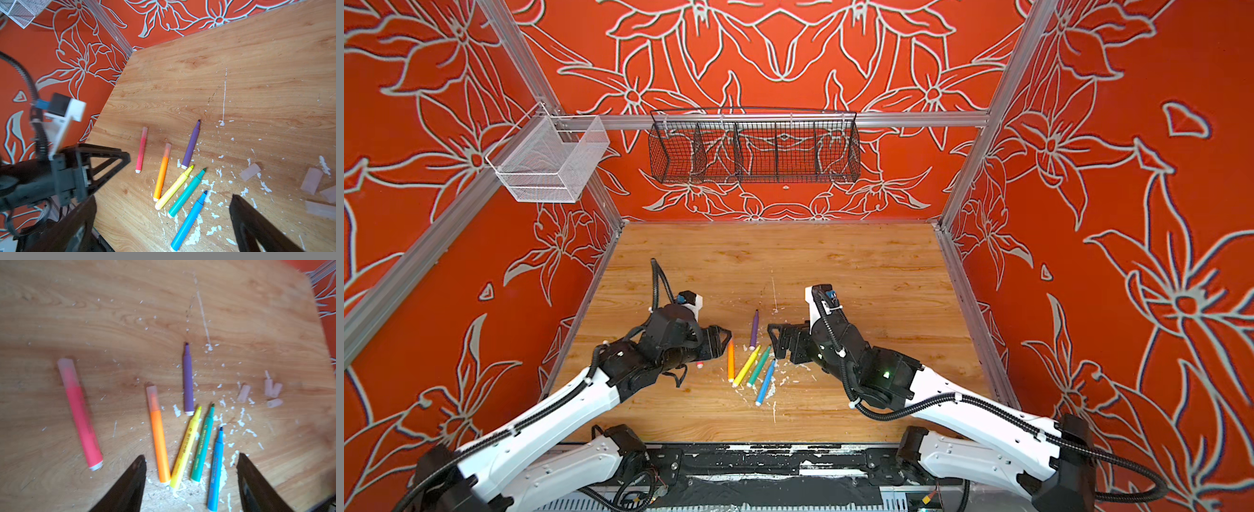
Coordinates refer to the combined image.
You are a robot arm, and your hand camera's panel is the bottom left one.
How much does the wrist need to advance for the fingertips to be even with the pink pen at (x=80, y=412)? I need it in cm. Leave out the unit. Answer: 7.6
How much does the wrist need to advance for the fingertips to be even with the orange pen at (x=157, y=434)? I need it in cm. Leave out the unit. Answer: 9.0
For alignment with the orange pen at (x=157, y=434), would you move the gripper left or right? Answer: left
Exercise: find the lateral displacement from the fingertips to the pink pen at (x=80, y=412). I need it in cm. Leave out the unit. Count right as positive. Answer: -13.2
